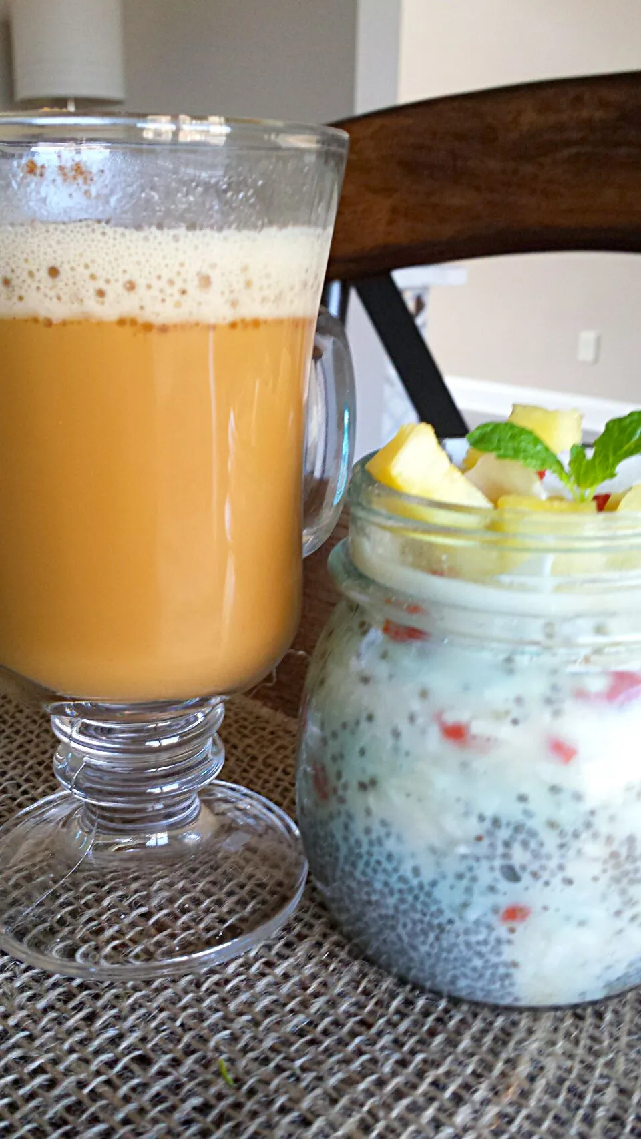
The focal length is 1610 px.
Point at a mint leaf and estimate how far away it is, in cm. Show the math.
Location: (518, 448)
Opposite edges: (475, 428), (570, 480)
Size in pixels = sqrt((570 - 475)^2 + (480 - 428)^2) = 108 px
True size ≈ 1.7 cm
Depth = focal length * true size / size in pixels = 1610 * 1.7 / 108 = 25.3 cm
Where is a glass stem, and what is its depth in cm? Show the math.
Location: (138, 761)
Opposite edges: (56, 770), (222, 754)
Size in pixels = sqrt((222 - 56)^2 + (770 - 754)^2) = 167 px
True size ≈ 3.1 cm
Depth = focal length * true size / size in pixels = 1610 * 3.1 / 167 = 29.9 cm
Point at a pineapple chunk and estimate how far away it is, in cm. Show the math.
Location: (423, 468)
Opposite edges: (382, 448), (491, 506)
Size in pixels = sqrt((491 - 382)^2 + (506 - 448)^2) = 123 px
True size ≈ 1.9 cm
Depth = focal length * true size / size in pixels = 1610 * 1.9 / 123 = 24.9 cm
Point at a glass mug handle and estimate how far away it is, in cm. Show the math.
Location: (328, 432)
Opposite edges: (312, 552), (334, 318)
Size in pixels = sqrt((334 - 312)^2 + (552 - 318)^2) = 235 px
True size ≈ 4.6 cm
Depth = focal length * true size / size in pixels = 1610 * 4.6 / 235 = 31.5 cm
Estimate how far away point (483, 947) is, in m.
0.246
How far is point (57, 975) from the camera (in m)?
0.264
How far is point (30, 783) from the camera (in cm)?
32.4
